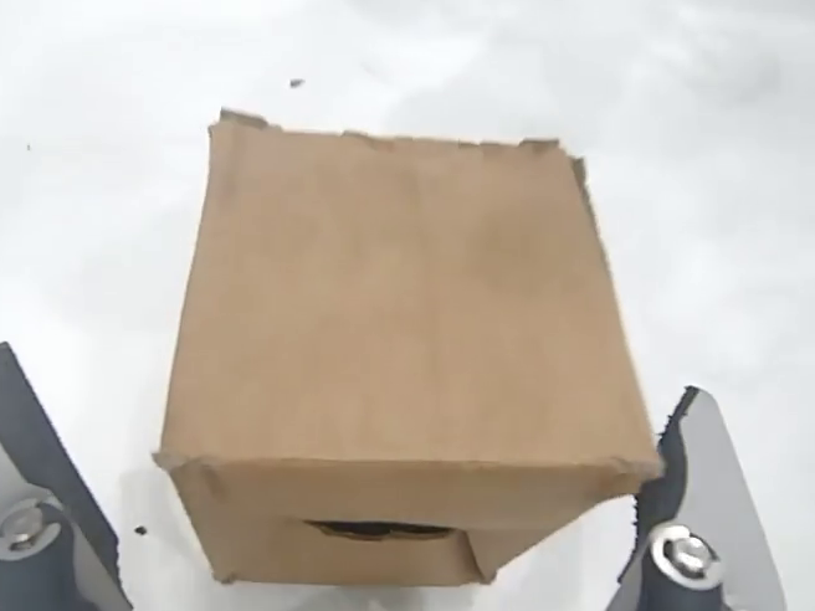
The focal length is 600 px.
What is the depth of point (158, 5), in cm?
27.3
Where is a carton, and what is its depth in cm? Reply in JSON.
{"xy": [403, 343], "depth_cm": 9.9}
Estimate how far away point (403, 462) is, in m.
0.086
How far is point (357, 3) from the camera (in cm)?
28.9
